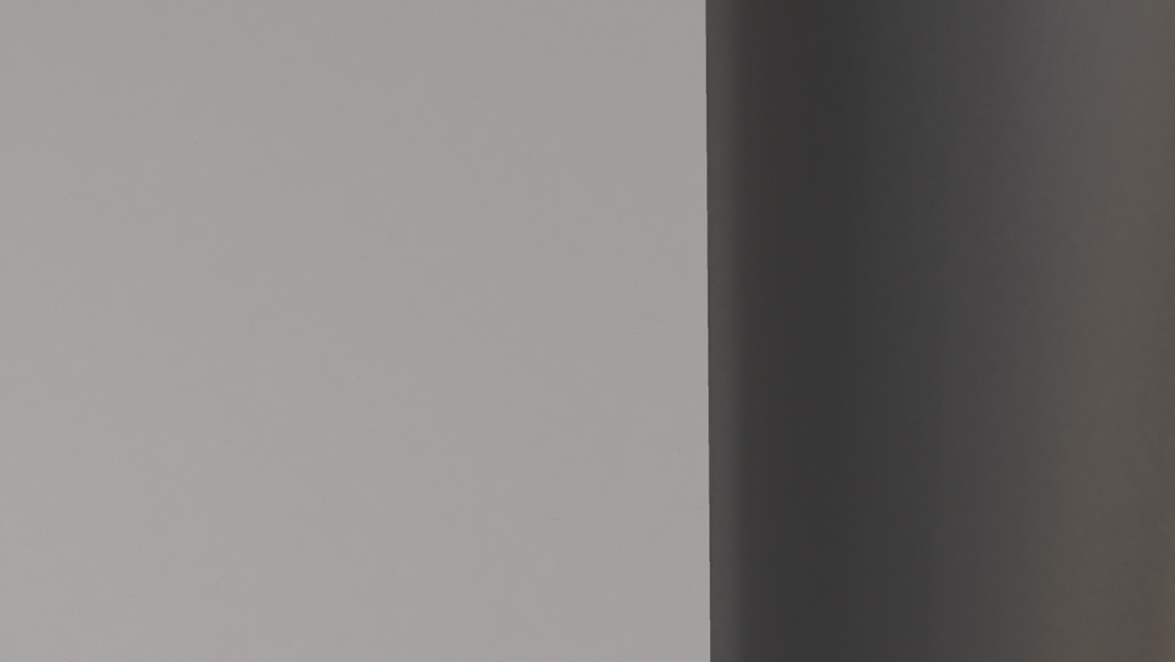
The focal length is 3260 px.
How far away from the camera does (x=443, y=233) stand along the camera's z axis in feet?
8.658

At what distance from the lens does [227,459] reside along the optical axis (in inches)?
94.47

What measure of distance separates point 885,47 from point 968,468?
59 millimetres

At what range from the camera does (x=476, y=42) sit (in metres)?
2.881

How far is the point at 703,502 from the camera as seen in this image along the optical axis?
236.4 cm

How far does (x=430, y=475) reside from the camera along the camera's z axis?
2.387 metres

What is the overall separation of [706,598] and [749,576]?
185.7 centimetres

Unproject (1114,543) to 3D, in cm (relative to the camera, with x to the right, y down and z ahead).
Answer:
(6.7, 2.7, 41.5)

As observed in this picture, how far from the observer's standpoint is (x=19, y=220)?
8.687 feet

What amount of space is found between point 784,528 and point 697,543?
1.913 meters

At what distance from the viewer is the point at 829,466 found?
407 mm

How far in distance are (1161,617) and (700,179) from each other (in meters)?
2.281

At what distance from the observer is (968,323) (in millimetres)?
389

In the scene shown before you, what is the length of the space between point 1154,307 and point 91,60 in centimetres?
251.4

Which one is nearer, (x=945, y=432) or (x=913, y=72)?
(x=913, y=72)

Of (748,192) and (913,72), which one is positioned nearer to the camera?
(913,72)

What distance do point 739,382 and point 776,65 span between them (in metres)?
0.050

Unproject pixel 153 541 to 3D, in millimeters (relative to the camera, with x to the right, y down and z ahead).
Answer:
(-309, 150, 2322)

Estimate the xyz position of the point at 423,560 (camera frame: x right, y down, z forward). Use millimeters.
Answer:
(-116, 162, 2308)

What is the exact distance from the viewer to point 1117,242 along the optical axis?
387 mm

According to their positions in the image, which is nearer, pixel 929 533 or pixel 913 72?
pixel 913 72
